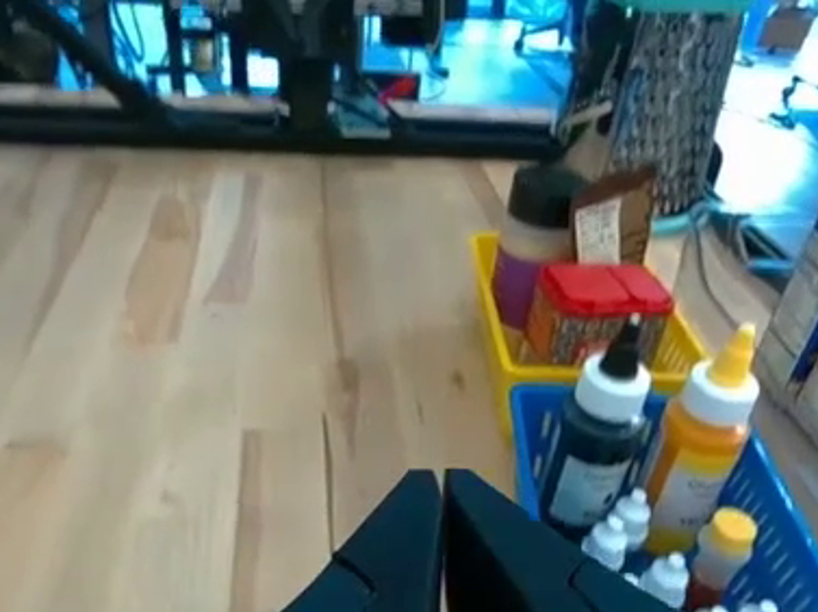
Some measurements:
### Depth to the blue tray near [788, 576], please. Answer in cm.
Approximately 28 cm.

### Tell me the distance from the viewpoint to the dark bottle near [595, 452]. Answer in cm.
Roughly 29 cm from the viewpoint.

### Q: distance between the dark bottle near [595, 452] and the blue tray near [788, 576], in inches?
Somewhere around 4 in.

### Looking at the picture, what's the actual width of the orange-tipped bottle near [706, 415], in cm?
3 cm

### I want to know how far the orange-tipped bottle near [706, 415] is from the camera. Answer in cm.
The depth is 28 cm.

